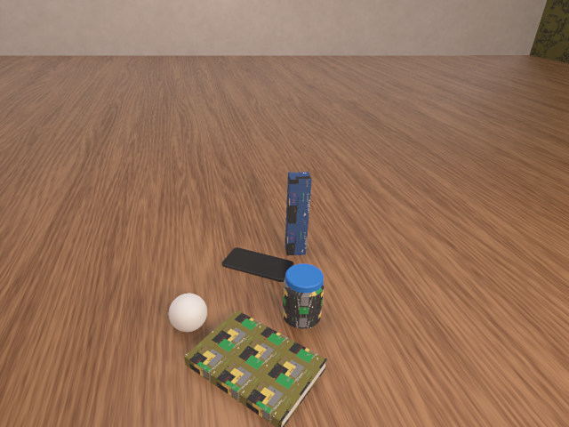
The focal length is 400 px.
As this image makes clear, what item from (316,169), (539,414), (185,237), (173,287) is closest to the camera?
(539,414)

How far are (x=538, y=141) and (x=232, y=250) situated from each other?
4.895 feet

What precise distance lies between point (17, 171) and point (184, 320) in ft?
3.13

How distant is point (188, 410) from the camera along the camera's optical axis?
0.58 m

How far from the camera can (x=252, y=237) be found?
3.229ft

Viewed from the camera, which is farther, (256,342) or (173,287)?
(173,287)

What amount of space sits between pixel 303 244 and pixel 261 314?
215 mm

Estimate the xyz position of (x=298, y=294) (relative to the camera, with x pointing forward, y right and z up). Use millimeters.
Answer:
(684, 24, -138)

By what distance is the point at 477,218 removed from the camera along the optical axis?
3.630ft

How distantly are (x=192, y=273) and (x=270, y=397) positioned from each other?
353 millimetres

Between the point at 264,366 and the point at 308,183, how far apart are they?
377mm

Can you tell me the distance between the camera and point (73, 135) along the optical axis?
156.4 centimetres

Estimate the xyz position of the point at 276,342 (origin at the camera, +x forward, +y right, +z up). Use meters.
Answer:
(0.669, -0.013, -0.218)

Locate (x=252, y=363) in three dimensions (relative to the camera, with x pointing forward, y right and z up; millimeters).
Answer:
(632, -52, -238)

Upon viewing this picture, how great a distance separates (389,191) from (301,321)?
654 millimetres

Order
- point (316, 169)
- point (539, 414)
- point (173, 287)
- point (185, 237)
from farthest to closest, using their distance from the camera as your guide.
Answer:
point (316, 169), point (185, 237), point (173, 287), point (539, 414)

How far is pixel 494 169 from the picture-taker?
141.9cm

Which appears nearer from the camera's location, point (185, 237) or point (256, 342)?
point (256, 342)

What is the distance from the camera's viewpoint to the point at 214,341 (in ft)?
2.19

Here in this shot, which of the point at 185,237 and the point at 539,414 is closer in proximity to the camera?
the point at 539,414

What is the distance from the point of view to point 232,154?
1.45 m

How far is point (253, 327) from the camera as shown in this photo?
0.70 metres

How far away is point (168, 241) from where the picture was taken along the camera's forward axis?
3.131ft
